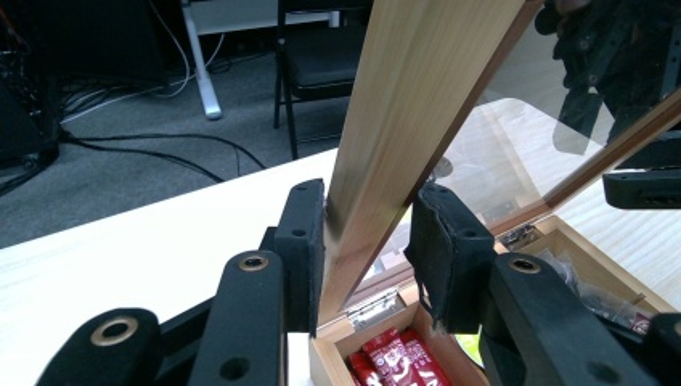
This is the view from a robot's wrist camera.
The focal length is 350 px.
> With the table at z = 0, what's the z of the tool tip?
20.1 centimetres.
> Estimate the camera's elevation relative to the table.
28.5 centimetres.
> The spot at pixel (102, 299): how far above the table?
0.0 centimetres.
